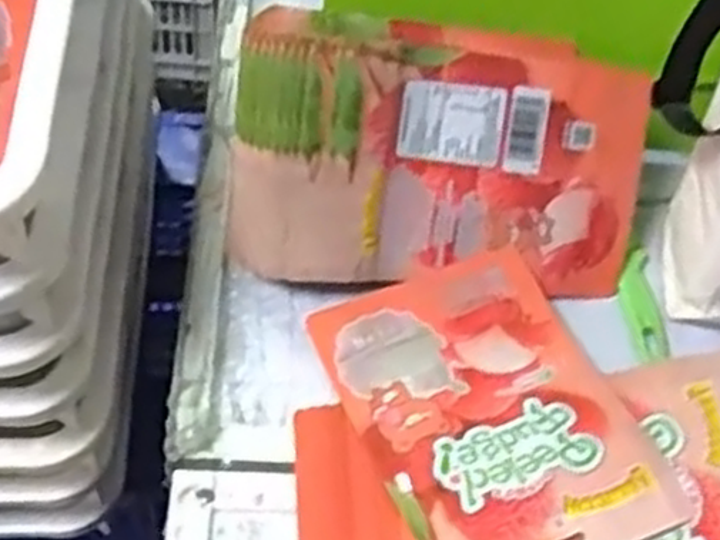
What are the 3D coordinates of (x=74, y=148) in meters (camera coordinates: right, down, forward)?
(-0.170, -0.072, 0.603)

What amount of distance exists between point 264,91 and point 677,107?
0.263 m

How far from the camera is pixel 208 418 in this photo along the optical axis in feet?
2.112

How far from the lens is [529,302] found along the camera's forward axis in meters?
0.684

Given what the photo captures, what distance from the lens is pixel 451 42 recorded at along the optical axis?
679mm

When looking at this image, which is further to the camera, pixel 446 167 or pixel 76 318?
pixel 446 167

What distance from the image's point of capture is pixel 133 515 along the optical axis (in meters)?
0.989

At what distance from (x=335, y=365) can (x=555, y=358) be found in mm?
141

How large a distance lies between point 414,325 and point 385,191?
0.094 metres

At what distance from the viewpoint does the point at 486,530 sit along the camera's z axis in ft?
1.856

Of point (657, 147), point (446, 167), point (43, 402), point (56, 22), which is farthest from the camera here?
point (657, 147)

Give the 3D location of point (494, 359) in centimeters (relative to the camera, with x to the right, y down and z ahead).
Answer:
(8.7, 5.8, 65.8)

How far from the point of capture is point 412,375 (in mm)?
647

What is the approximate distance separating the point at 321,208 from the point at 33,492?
0.292m

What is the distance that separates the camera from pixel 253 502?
610 millimetres

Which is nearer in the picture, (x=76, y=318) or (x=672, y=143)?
(x=76, y=318)

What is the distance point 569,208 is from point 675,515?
0.224 metres

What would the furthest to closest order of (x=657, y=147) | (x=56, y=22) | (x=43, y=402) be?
(x=657, y=147)
(x=43, y=402)
(x=56, y=22)

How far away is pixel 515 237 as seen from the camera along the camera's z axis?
0.699m

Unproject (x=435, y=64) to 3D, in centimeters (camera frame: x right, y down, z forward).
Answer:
(4.9, -13.5, 67.8)

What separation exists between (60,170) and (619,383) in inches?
14.17

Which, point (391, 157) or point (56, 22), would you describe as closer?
point (56, 22)

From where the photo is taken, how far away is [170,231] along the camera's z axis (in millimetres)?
1082
